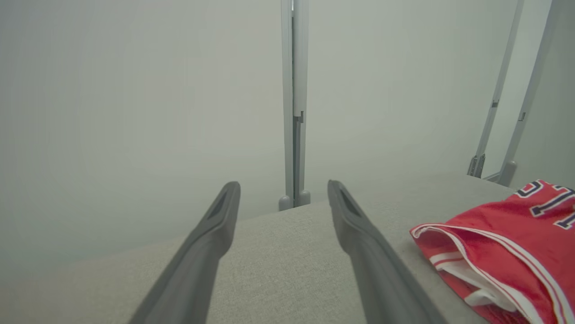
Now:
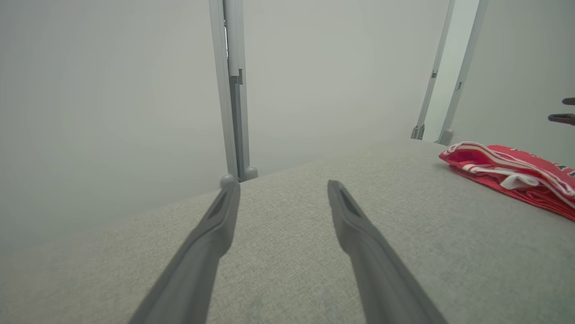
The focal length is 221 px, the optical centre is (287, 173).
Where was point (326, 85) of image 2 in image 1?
[377, 120]
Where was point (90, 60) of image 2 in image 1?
[198, 110]
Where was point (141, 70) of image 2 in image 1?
[230, 115]
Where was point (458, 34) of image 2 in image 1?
[520, 64]
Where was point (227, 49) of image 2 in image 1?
[293, 96]
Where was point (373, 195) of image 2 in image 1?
[411, 227]
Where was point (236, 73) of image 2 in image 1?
[298, 114]
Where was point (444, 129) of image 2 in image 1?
[507, 161]
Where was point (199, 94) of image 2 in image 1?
[269, 131]
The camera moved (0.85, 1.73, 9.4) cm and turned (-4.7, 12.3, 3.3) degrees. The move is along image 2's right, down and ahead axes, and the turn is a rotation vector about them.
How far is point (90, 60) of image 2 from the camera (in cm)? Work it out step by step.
In image 1: (198, 110)
Lens distortion: too large to triangulate
Depth by eye ≈ 35.2 cm
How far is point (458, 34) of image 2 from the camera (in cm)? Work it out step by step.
In image 1: (520, 64)
Lens distortion: too large to triangulate
Depth by eye ≈ 92.5 cm
